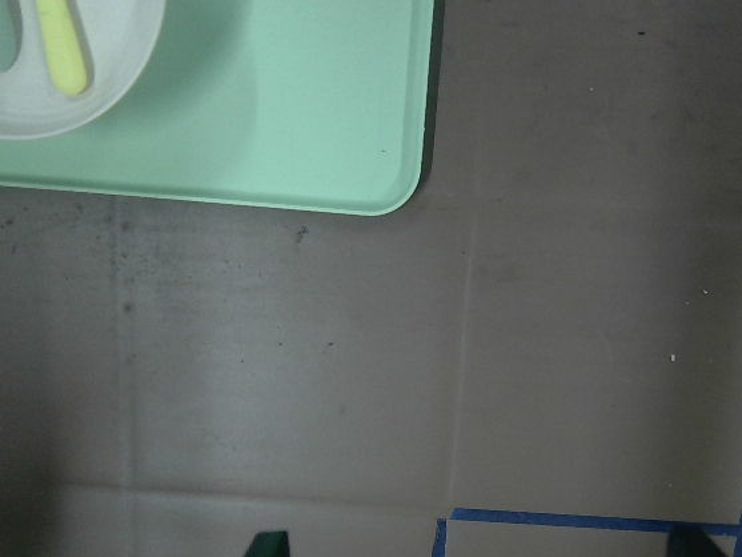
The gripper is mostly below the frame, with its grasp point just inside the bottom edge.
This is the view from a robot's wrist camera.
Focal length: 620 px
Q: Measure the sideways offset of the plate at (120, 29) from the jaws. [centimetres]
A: 21.9 to the left
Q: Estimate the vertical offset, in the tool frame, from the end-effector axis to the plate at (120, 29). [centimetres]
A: 22.8 up
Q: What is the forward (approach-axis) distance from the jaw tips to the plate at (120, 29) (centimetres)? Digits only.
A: 27.2
